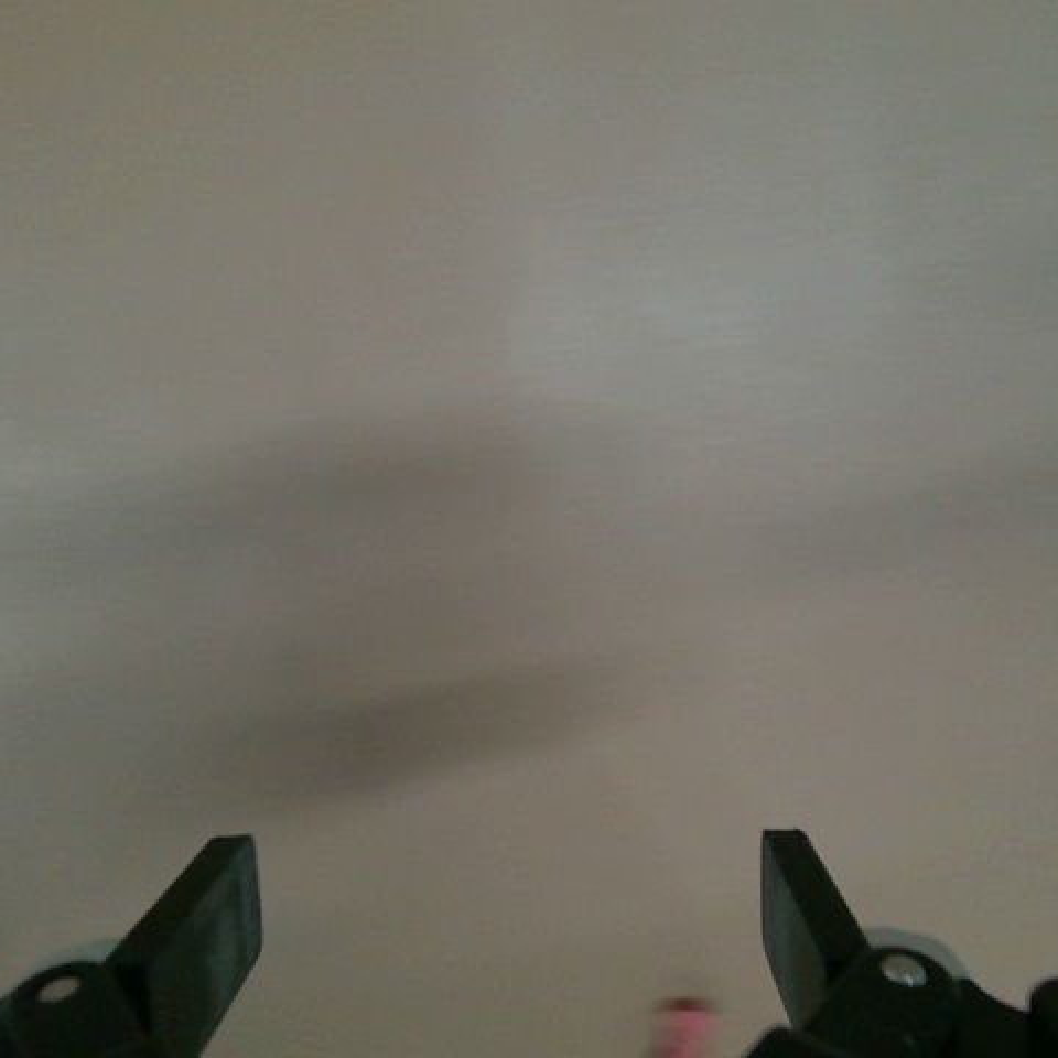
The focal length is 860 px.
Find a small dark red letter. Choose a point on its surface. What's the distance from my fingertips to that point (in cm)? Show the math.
Where the fingertips would meet: pixel (512, 843), depth: about 16.4 cm
Small dark red letter: pixel (686, 1023), depth: about 34.4 cm
Forward = object depth - fingertip depth = 34.4 - 16.4 = 18.0 cm
Right of the fingertips: about 5.9 cm
Down from the fingertips: about 14.0 cm
Distance = sqrt(forward^2 + right^2 + down^2) = sqrt(18.0^2 + 5.9^2 + 14.0^2) = 23.6 cm
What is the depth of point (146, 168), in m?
0.283
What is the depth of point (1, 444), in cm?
29.6
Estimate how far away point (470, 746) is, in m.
0.322
